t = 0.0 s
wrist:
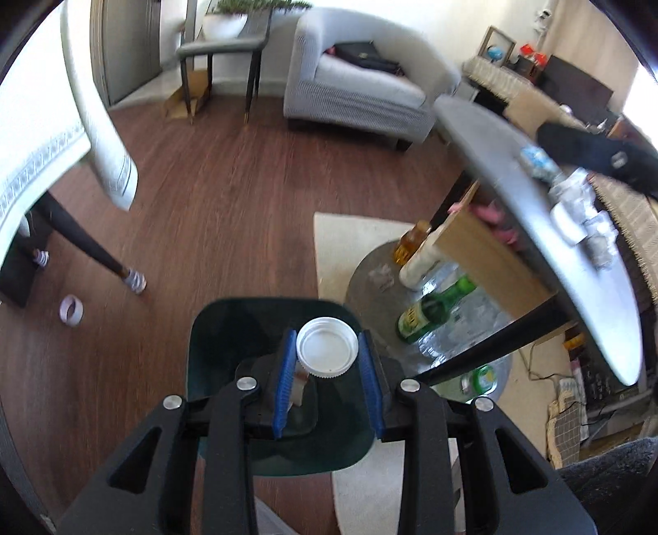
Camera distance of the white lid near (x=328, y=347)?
roughly 12.0 centimeters
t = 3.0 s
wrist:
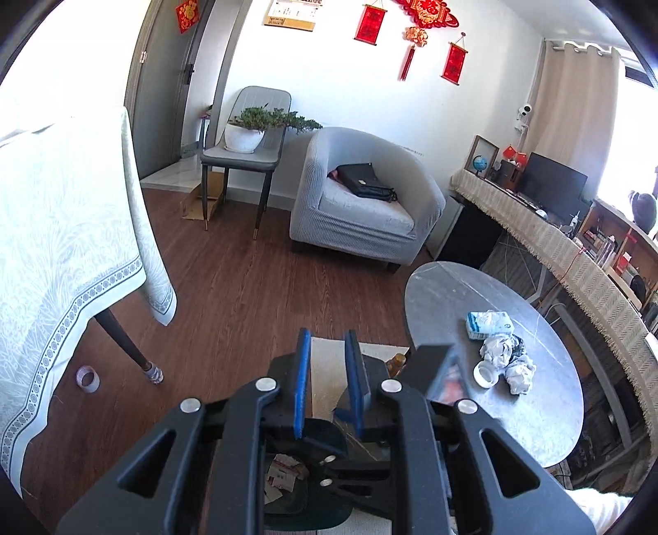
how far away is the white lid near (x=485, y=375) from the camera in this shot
roughly 27.7 centimeters
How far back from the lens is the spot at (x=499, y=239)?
roughly 161.3 centimeters
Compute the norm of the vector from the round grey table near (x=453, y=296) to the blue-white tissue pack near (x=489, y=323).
roughly 9.9 centimeters
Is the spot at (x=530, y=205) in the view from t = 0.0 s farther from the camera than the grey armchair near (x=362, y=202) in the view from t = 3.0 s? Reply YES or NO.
NO
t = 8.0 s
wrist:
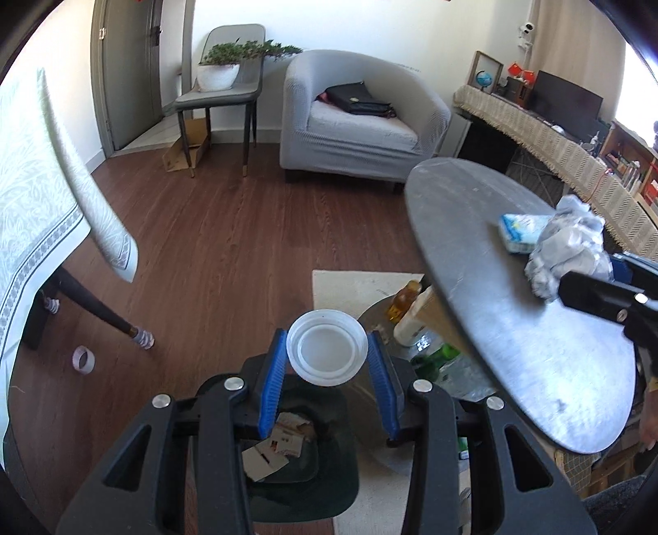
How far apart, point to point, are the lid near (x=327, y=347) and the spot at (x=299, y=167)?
roughly 105.9 centimeters
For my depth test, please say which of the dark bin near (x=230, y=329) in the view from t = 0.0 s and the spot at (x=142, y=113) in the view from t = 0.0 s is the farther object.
the spot at (x=142, y=113) in the view from t = 0.0 s
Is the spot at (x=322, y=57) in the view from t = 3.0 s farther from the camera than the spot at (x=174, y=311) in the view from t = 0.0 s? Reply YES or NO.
YES
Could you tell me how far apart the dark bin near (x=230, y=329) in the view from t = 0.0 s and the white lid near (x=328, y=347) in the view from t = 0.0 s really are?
roughly 29.7 centimeters
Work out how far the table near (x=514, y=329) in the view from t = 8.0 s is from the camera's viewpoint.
roughly 14.8 centimeters
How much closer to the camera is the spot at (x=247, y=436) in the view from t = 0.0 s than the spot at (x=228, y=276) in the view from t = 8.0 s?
70.6 centimeters
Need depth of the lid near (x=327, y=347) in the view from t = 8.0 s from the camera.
roughly 11.9 centimeters
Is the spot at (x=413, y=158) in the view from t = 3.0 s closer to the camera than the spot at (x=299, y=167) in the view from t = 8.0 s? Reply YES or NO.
NO
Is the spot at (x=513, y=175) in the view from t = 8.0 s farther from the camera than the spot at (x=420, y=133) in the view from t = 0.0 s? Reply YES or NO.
YES
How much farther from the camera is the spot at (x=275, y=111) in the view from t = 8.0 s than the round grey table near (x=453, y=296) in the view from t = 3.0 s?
89.1 centimeters
